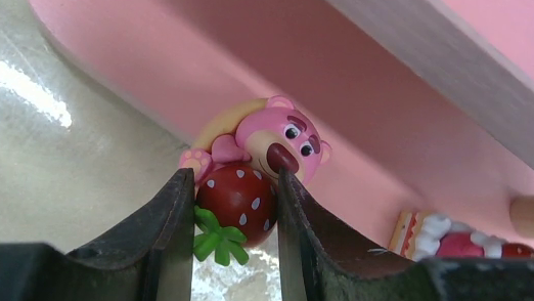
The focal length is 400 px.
> How long is the strawberry seen at (x=235, y=198) from one end to the other? [millimeters] Write numbers in words.
thirty-one millimetres
> Would you mind estimating how wide the strawberry seen at (x=235, y=198) is? [millimeters] Write numbers in words.
twenty millimetres
> Estimate depth: the strawberry seen at (x=235, y=198). [millimeters] Write numbers in words.
one hundred thirty-two millimetres
